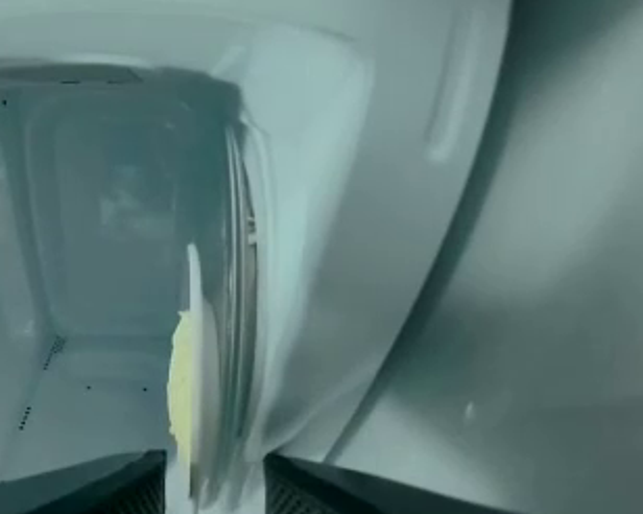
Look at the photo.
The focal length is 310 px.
> Tell me the distance between the camera and pixel [26, 283].
Approximately 219 millimeters.
> Report the depth value at pixel [433, 429].
Approximately 88 millimeters.
> What distance separates pixel [197, 141] from the camera?
Approximately 263 millimeters.
> Is pixel [88, 97] at a shallower depth than pixel [449, 448]?
No.
> i need the depth for pixel [372, 289]
Approximately 70 millimeters.
> Estimate the distance that separates pixel [26, 283] and pixel [88, 97].
Approximately 192 millimeters.
